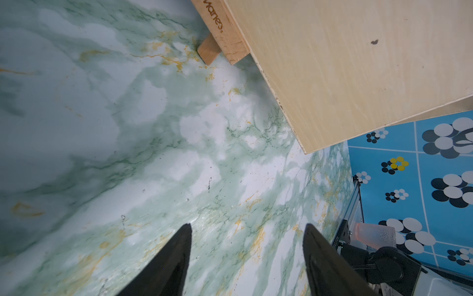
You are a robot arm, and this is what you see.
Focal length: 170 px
How far do the arm's fingertips sit from the plywood board near [360, 64] (cm)? Leave out the unit. -> 16.9
